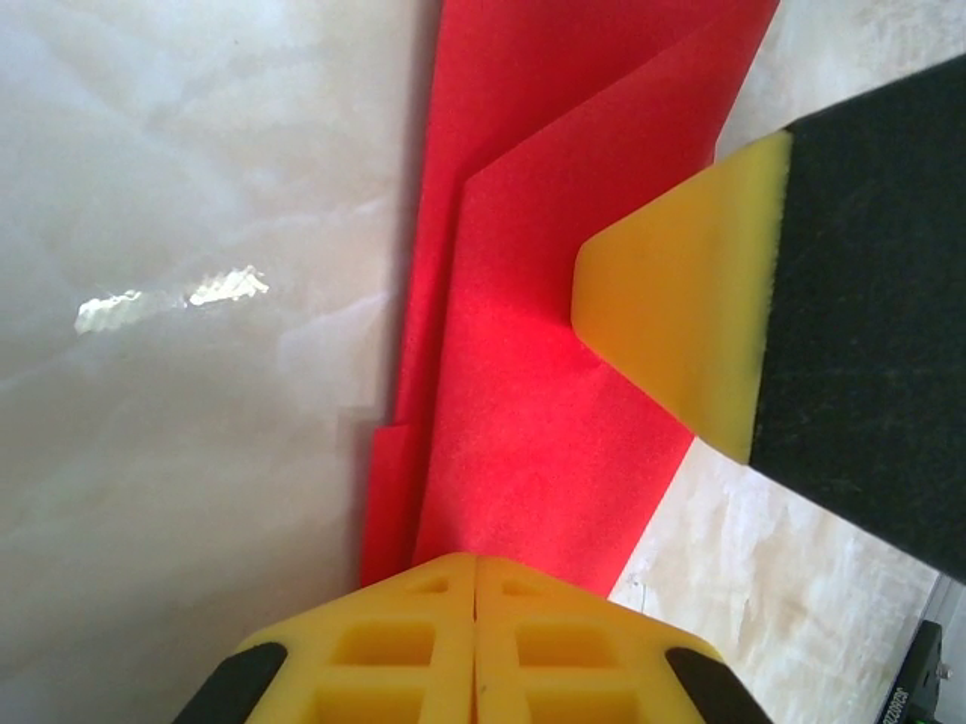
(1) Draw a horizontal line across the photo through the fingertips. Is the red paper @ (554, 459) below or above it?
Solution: Above
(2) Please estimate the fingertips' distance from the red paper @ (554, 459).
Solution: Roughly 1.1 inches
